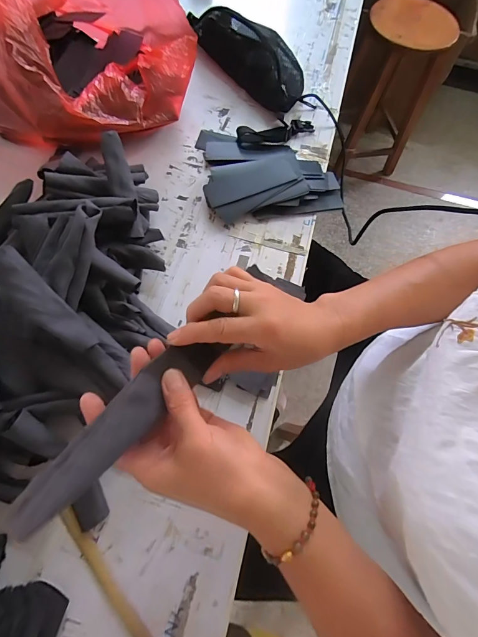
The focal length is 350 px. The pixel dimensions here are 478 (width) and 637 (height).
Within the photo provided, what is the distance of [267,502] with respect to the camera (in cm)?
29.1

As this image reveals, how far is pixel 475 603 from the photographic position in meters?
0.212

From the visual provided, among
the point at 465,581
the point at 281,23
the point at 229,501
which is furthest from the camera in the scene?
the point at 281,23

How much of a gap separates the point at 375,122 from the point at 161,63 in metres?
1.411

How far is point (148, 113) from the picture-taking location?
1.672 feet

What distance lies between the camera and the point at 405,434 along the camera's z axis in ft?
0.962

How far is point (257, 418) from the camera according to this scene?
475 mm

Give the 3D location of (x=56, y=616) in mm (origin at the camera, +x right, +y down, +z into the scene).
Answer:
(-175, 274, 414)

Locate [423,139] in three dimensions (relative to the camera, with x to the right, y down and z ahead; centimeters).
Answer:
(87.8, -86.2, 147.9)

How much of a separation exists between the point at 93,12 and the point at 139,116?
280 millimetres

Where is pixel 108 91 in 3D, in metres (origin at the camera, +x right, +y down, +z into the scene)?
(-0.206, -0.359, 0.486)

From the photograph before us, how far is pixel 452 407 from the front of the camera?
0.809 ft

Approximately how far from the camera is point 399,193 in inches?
57.95

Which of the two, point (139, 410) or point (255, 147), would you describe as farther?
point (255, 147)

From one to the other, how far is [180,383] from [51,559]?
27.7 centimetres

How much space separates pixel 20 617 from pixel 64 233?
37.5 centimetres

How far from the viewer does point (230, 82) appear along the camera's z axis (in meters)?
0.605

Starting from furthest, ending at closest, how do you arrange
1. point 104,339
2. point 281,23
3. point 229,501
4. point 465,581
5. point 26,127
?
point 281,23 > point 26,127 > point 104,339 > point 229,501 > point 465,581

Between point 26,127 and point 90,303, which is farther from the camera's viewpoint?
point 26,127

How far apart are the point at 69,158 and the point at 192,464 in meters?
0.408

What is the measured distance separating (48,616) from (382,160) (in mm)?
1708

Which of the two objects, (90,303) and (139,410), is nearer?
(139,410)

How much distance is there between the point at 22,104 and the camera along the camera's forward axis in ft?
1.585
